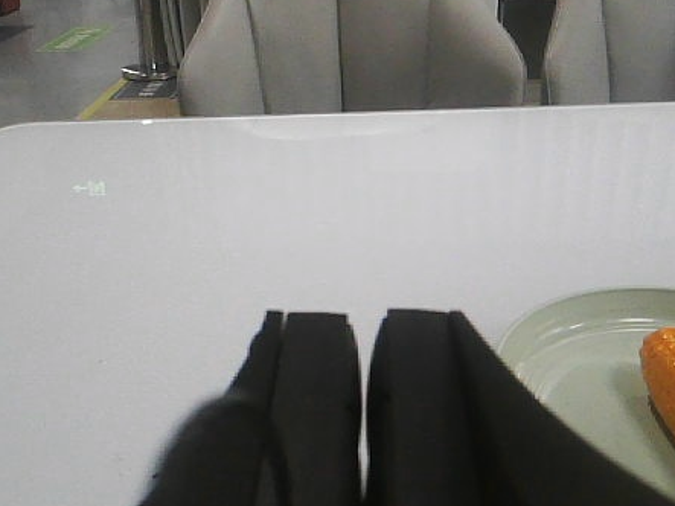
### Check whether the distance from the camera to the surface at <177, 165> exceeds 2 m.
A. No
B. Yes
A.

